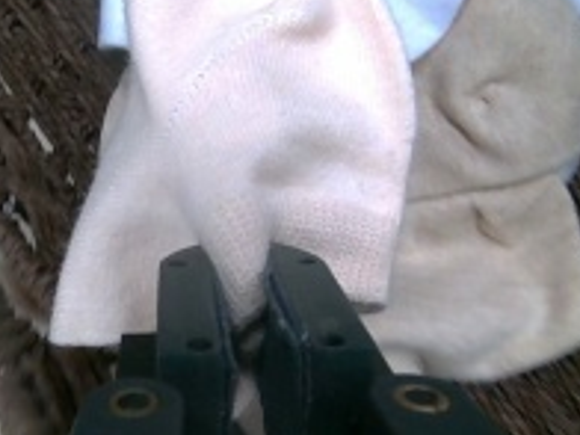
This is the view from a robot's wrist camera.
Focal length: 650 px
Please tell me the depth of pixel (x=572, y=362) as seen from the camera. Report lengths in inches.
8.9
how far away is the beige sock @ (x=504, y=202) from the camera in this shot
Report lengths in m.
0.203
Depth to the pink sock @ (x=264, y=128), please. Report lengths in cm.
13.1
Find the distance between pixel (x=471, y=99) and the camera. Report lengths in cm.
20.1
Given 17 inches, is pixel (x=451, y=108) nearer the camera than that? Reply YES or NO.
YES
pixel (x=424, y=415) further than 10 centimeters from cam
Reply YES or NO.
NO
